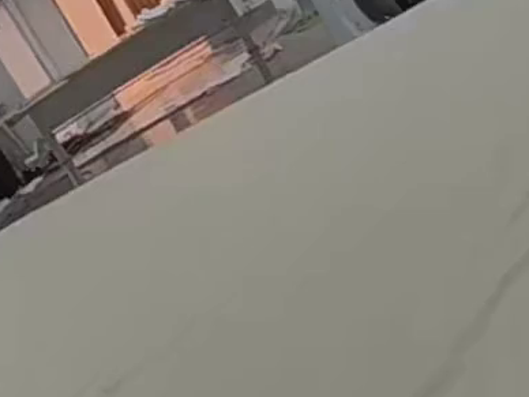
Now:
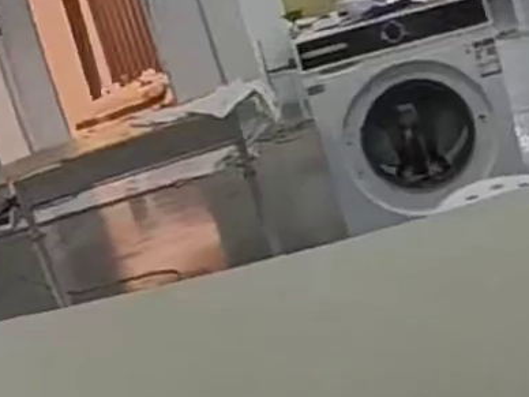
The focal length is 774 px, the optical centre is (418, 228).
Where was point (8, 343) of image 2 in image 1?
[20, 234]
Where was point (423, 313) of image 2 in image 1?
[367, 91]
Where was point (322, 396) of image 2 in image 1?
[265, 178]
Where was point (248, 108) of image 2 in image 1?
out of view
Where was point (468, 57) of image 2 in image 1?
out of view
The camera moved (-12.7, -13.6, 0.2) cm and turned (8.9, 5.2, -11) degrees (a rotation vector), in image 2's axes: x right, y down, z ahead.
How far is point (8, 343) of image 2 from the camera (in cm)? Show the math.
Same point in image 1: (20, 234)
Lens distortion: too large to triangulate
Depth by eye ≈ 114.5 cm
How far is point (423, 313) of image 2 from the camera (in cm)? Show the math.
Same point in image 1: (367, 91)
Lens distortion: small
With the camera's turn undone = (367, 91) rotated by (-8.9, -5.2, 11) degrees = (313, 197)
Parallax in y = 197 − 313 = -116 px
Pixels from centre = 197 − 228 = -31 px
Depth = (focal length × move down − pixels from centre × move ahead) ÷ parallax = (774 × (-13.6) − (-31) × 0.2) ÷ (-116) = (-10526.4 − (-6.2)) ÷ (-116) = -10520.2 ÷ (-116) = 90.7 cm
